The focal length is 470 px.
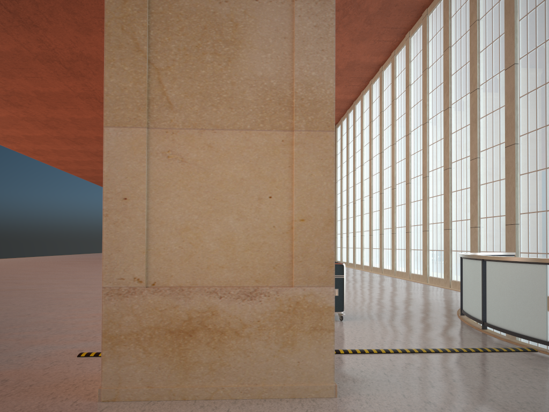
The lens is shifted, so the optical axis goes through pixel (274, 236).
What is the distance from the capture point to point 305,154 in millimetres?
6298

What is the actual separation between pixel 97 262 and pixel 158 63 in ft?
168

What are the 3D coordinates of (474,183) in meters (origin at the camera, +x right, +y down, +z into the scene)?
(10.23, -2.76, 24.29)

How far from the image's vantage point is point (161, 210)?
244 inches

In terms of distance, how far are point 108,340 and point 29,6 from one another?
32.5 meters

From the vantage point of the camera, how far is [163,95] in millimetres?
6214

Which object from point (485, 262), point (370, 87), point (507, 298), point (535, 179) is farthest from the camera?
point (370, 87)

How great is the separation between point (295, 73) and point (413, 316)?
907 cm

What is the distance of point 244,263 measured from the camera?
6251 millimetres

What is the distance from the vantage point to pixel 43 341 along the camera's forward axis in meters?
9.73

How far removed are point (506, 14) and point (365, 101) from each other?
2531 cm

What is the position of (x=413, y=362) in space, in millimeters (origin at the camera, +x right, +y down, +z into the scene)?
(2387, 2148, 8140)

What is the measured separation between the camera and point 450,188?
27.2 metres

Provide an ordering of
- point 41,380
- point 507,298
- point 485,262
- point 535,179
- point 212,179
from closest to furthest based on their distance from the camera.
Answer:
point 212,179 < point 41,380 < point 507,298 < point 485,262 < point 535,179

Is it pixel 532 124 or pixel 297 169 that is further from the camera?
pixel 532 124

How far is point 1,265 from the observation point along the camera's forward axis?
43.6m

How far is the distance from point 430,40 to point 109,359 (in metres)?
30.5

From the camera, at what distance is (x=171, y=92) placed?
6223mm

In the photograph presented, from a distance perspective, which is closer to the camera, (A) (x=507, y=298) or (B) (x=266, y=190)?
(B) (x=266, y=190)

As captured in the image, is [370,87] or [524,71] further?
[370,87]

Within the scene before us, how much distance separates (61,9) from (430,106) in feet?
81.2

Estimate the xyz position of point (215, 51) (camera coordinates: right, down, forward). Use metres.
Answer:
(-0.78, -2.45, 6.27)

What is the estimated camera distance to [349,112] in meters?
53.2
